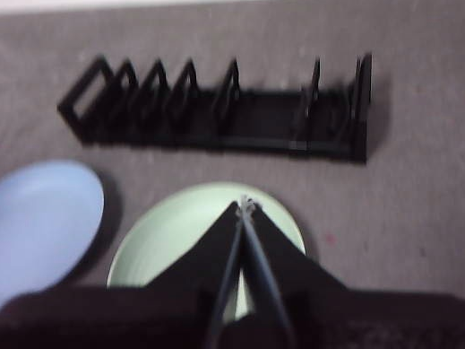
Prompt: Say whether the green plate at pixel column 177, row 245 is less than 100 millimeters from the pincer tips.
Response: no

